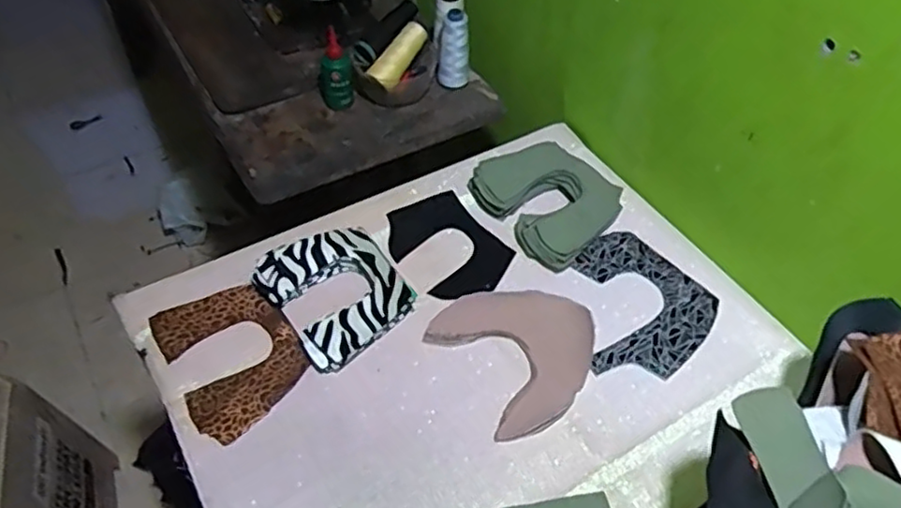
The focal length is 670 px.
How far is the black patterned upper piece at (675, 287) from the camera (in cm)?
75.1
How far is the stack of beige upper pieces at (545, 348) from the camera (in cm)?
70.8
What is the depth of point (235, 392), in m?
0.688
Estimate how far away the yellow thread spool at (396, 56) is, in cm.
95.7
